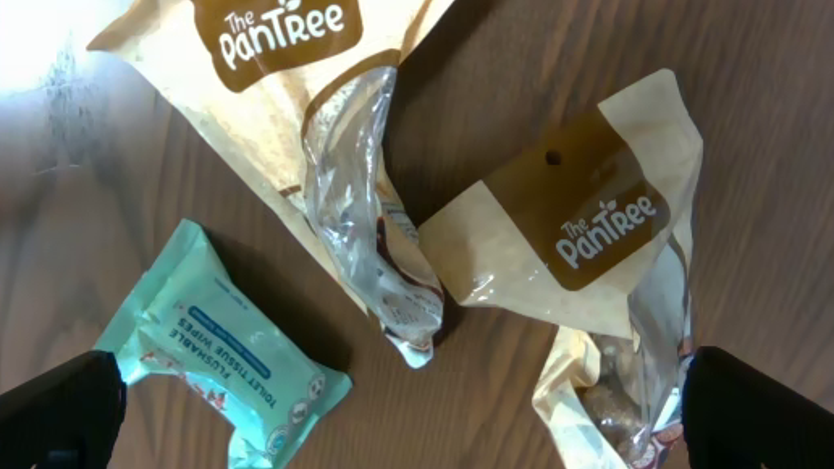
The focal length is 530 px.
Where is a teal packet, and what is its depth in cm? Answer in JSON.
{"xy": [189, 332], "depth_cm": 22.9}
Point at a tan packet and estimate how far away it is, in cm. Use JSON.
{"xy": [275, 21], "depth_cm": 19.8}
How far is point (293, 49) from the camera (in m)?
0.202
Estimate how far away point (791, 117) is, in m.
0.272
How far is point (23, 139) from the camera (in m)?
0.241
